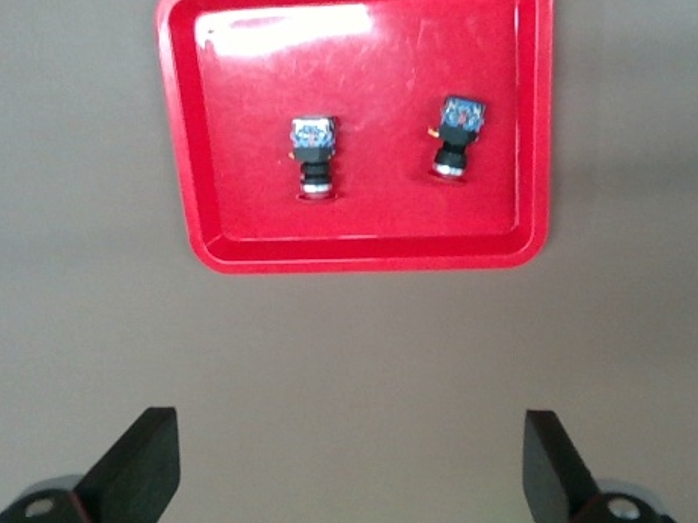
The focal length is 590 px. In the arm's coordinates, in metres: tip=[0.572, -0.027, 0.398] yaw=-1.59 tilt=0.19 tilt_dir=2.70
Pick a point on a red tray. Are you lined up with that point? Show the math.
Red tray: at (364, 46)
Spot straight below the gripper: (410, 179)
Gap right in the picture ≈ -0.039 m
Gap up in the picture ≈ 0.120 m
Picture right, in the arm's axes = (cos(yaw), sin(yaw)) = (cos(-1.59), sin(-1.59)) = (-0.019, -1.000)
Picture up, in the arm's axes = (-sin(yaw), cos(yaw)) = (1.000, -0.019)
Move = gap right × picture right + gap up × picture up = -0.039 × (-0.019, -1.000) + 0.120 × (1.000, -0.019) = (0.121, 0.037) m
Goal = tip + move = (0.572, -0.027) + (0.121, 0.037) = (0.693, 0.010) m
Length of the move = √(0.121² + 0.037²) = 0.127 m
Lined up (within 0.02 m)? 0.127 ≥ 0.02, so no
